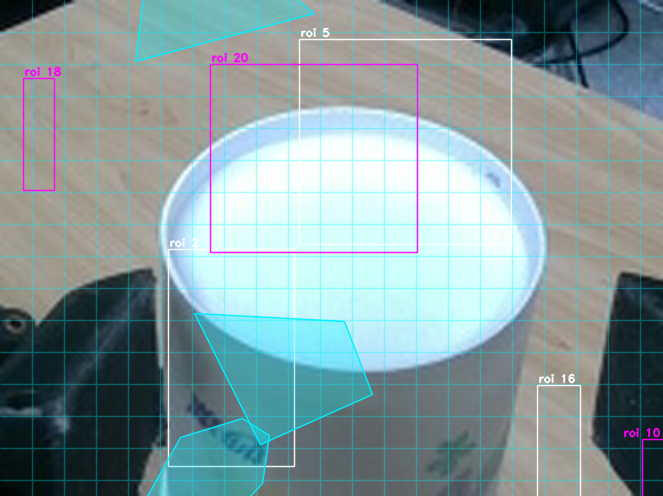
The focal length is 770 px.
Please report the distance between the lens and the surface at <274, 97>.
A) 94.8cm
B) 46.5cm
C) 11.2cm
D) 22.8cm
B

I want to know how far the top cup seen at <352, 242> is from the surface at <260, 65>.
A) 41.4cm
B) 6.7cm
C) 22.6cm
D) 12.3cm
A

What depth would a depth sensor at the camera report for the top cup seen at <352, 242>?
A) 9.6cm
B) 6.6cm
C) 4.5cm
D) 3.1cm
A

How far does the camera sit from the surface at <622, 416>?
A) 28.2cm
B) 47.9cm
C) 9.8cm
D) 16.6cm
C

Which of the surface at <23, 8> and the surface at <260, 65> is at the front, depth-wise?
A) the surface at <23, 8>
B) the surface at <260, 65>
B

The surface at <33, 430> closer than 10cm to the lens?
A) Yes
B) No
A

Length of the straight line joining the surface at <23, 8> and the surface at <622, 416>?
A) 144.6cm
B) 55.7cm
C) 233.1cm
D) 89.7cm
A

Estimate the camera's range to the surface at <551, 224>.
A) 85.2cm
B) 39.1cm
B

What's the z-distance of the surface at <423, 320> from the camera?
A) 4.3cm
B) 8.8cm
B

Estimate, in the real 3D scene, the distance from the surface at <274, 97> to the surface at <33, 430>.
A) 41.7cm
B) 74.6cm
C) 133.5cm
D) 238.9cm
A

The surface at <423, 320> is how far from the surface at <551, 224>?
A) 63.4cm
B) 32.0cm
B

